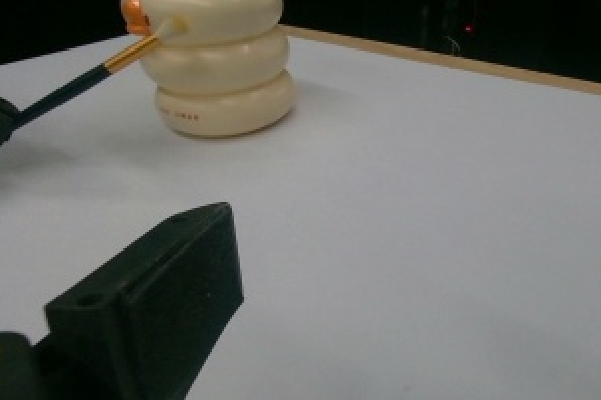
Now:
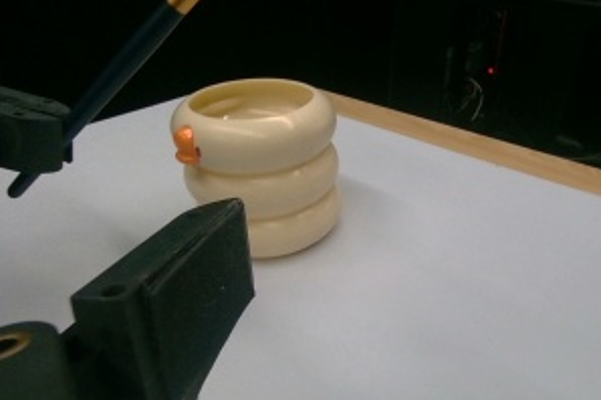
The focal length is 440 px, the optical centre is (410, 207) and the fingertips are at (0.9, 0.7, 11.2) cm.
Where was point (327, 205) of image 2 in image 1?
[281, 88]
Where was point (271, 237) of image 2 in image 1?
[224, 115]
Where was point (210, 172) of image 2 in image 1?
[162, 46]
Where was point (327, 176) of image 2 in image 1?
[278, 59]
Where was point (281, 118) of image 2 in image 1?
out of view
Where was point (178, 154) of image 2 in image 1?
[129, 25]
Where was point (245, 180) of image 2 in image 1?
[194, 52]
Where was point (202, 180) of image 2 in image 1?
[155, 56]
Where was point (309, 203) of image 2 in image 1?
[261, 81]
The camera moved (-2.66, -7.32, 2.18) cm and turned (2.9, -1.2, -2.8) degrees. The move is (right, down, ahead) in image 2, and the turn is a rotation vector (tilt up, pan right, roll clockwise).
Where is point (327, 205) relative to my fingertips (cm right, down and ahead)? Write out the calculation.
Match in image 1: (281, 88)
Lens distortion: small
With the camera's turn undone = (281, 88) rotated by (-2.9, 1.2, 2.8) degrees = (298, 106)
Disparity in y = 106 - 205 = -99 px
Pixels from centre = 106 - 207 = -101 px
Depth = (focal length × move down - pixels from centre × move ahead) / disparity = (440 × (-7.32) - (-101) × 2.18) / (-99) = (-3220.8 - (-220.18)) / (-99) = -3000.62 / (-99) = 30.3 cm
Right of the camera = (x - centre x) × depth / focal length = (327 - 410) × 30.3 / 440 = -5.7 cm
Down from the camera = (y - centre y) × depth / focal length = (205 - 207) × 30.3 / 440 = -0.1 cm
Offset = (right, down, depth) - fingertips = (-5.7, -0.1, 30.3) - (0.9, 0.7, 11.2) = (-6.6, -0.8, 19.1) cm
Between the fingers? no
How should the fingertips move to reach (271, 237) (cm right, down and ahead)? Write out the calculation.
Match in image 1: (224, 115)
Lens distortion: small
With the camera's turn undone = (224, 115) rotated by (-2.9, 1.2, 2.8) degrees = (241, 130)
Disparity in y = 130 - 237 = -107 px
Pixels from centre = 130 - 207 = -77 px
Depth = (focal length × move down - pixels from centre × move ahead) / disparity = (440 × (-7.32) - (-77) × 2.18) / (-107) = (-3220.8 - (-167.86)) / (-107) = -3052.94 / (-107) = 28.5 cm
Right of the camera = (x - centre x) × depth / focal length = (271 - 410) × 28.5 / 440 = -9.0 cm
Down from the camera = (y - centre y) × depth / focal length = (237 - 207) × 28.5 / 440 = 1.9 cm
Offset = (right, down, depth) - fingertips = (-9.0, 1.9, 28.5) - (0.9, 0.7, 11.2) = (-9.9, 1.2, 17.3) cm
Between the fingers? no
